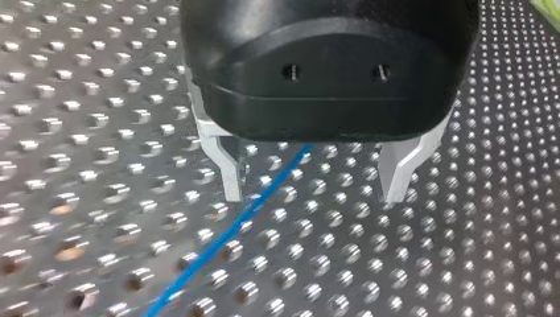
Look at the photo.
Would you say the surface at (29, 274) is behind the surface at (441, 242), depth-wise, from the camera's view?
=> no
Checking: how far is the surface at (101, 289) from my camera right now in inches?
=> 6.0 inches
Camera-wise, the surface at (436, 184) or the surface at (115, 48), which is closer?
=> the surface at (115, 48)
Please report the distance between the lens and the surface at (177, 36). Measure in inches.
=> 9.5 inches
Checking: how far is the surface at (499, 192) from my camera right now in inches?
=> 11.0 inches
